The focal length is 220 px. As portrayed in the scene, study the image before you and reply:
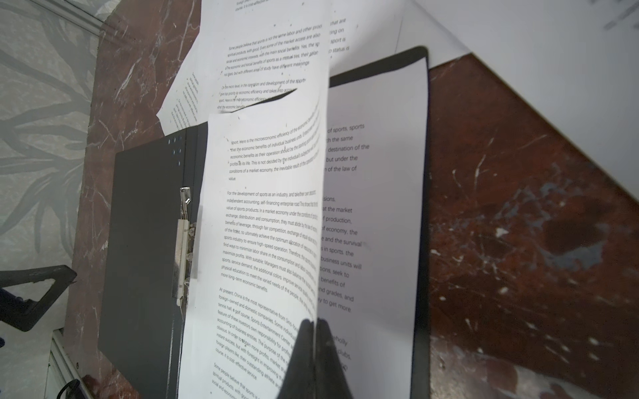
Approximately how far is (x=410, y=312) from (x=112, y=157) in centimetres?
53.4

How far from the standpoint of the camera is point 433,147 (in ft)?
0.403

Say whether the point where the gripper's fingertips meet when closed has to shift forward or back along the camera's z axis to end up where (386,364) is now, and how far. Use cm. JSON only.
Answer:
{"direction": "forward", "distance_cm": 3.2}

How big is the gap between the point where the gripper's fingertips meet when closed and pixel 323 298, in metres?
0.058

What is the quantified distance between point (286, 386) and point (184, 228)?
0.710ft

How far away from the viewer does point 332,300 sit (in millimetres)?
147

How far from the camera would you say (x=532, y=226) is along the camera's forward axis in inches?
3.90

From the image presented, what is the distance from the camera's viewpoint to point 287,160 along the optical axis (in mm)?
177

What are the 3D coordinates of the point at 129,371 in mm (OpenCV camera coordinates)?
(-245, 215, 302)

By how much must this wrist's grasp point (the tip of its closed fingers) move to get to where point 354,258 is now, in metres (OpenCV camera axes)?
(0.028, -0.017, 0.047)

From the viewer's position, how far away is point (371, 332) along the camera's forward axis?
13.2 cm

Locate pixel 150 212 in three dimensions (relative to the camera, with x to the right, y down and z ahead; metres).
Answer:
(-0.217, 0.014, 0.303)

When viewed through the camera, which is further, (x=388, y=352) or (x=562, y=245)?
(x=388, y=352)

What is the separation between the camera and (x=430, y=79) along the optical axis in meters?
0.126

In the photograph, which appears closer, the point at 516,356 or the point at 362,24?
the point at 516,356

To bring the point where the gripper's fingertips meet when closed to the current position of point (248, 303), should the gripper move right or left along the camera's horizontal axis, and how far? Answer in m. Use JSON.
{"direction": "left", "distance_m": 0.052}

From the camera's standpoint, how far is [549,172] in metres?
0.097

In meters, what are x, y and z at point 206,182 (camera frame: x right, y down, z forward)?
(-0.110, -0.019, 0.236)

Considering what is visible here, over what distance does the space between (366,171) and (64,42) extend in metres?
0.835

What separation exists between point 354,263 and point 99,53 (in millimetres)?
748

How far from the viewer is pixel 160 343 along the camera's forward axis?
262 mm

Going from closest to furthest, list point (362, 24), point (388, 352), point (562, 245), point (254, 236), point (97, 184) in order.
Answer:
point (562, 245), point (388, 352), point (362, 24), point (254, 236), point (97, 184)

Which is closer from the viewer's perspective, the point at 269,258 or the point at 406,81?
the point at 406,81

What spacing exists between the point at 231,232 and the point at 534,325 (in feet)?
0.667

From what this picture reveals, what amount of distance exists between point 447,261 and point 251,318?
0.151 meters

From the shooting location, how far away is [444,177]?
0.119m

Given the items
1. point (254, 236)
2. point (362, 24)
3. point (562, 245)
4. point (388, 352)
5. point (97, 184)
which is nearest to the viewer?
point (562, 245)
